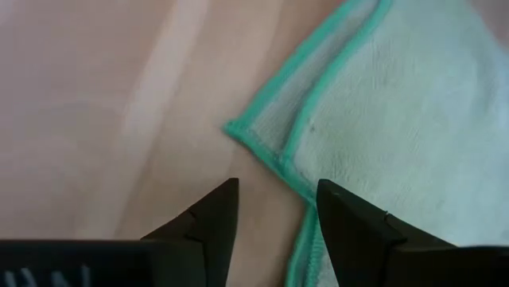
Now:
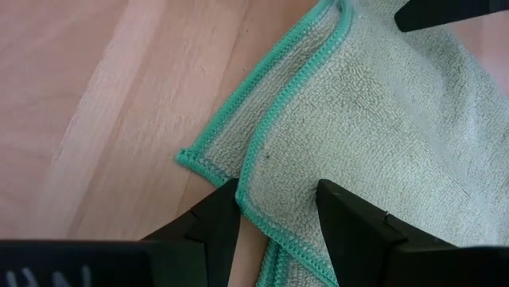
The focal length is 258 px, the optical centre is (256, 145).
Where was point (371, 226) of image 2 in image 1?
on the gripper
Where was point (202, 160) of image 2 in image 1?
[247, 131]
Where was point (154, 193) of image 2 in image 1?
[205, 159]
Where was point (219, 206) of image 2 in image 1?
on the gripper
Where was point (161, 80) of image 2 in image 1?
[211, 53]
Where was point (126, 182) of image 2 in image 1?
[179, 148]
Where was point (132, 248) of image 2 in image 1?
on the gripper
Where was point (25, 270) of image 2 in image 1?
on the gripper
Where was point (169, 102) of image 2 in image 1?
[218, 75]
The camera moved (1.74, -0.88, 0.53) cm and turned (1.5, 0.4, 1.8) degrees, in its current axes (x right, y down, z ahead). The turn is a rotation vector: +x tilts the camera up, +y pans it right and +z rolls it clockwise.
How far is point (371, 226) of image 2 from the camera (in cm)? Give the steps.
In image 1: it moves with the camera, so can't triangulate
Depth ≈ 6.4 cm
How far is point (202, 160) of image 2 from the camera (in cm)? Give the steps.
In image 1: (247, 131)
Lens distortion: small
With the camera's turn undone = (247, 131) rotated by (-1.5, -0.4, -1.8) degrees = (245, 138)
Shift in x = 245 − 202 = 43 px
Pixels from centre = 245 − 256 = -11 px
Depth = (focal length × move right − pixels from centre × move ahead) / shift = (258 × 1.74 − (-11) × 0.53) / 43 = (448.92 − (-5.83)) / 43 = 454.75 / 43 = 10.6 cm
